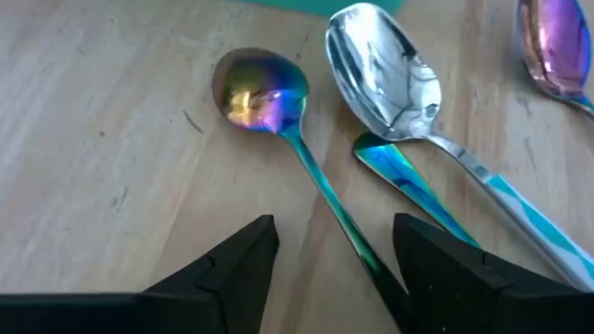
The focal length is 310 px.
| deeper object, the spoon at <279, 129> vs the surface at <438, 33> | the surface at <438, 33> |
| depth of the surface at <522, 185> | 4 inches |
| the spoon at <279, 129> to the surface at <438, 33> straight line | 3 inches |
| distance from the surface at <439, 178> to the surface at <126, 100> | 5 inches |
